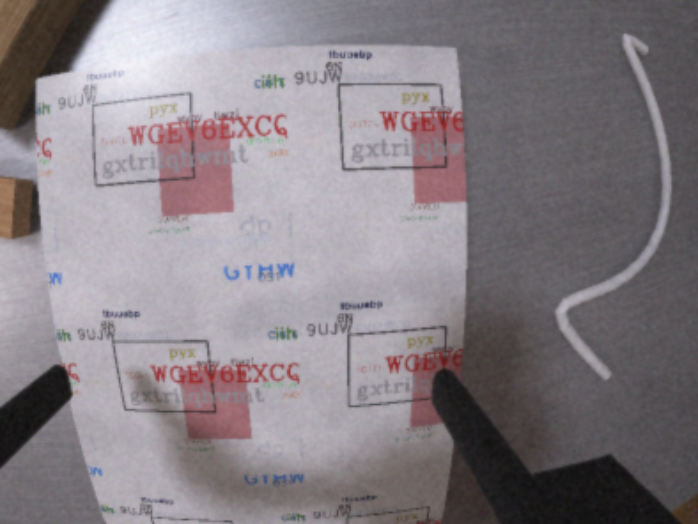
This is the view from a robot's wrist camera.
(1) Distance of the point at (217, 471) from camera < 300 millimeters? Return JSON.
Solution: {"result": true}
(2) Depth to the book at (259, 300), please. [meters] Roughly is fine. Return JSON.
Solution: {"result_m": 0.15}
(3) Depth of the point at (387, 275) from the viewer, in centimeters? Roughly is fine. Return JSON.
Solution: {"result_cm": 16}
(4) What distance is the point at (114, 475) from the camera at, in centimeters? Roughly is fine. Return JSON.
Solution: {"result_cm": 16}
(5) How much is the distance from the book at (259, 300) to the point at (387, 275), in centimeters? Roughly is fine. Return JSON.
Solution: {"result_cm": 5}
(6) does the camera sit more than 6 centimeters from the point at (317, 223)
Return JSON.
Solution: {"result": true}
